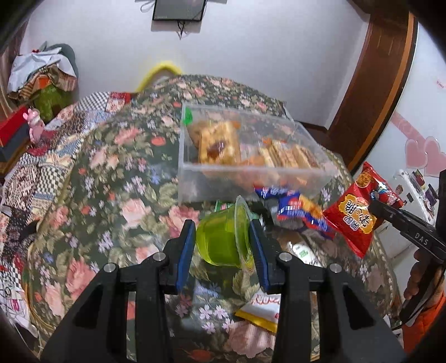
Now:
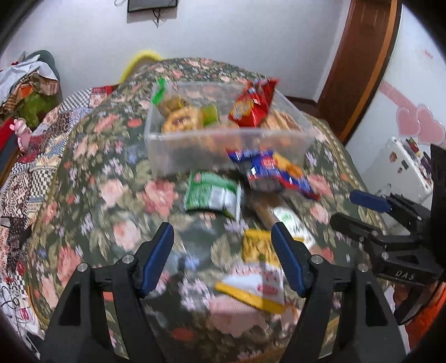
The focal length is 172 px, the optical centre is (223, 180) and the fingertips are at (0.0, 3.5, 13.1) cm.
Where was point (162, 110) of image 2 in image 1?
[192, 137]
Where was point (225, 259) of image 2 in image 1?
[245, 289]
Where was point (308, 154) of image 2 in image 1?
[323, 189]
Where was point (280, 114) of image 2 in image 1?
[300, 149]
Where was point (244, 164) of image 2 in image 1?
[269, 200]
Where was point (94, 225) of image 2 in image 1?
[114, 244]
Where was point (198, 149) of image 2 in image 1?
[226, 181]
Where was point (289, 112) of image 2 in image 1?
[309, 147]
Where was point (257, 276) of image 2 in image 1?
[275, 305]
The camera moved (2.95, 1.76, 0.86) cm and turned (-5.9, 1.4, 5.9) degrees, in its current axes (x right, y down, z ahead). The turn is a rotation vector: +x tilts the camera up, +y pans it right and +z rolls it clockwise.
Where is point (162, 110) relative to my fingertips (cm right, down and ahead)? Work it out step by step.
In image 1: (192, 137)
Lens distortion: too large to triangulate
Depth by eye ≈ 22.8 cm
Right of the camera ≈ -9.1 cm
Down from the camera ≈ -10.2 cm
Offset = (right, down, depth) - fingertips = (-9.1, -10.2, 22.8) - (0.0, 3.5, 13.1) = (-9.1, -13.7, 9.7) cm
Between the fingers? no
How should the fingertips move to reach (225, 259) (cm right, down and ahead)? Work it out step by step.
In image 1: (245, 289)
Lens distortion: too large to triangulate
Depth by eye ≈ 16.7 cm
Right of the camera ≈ 0.2 cm
Down from the camera ≈ 8.3 cm
Offset = (right, down, depth) - fingertips = (0.2, 8.3, 16.7) - (0.0, 3.5, 13.1) = (0.2, 4.8, 3.6) cm
Between the fingers? no
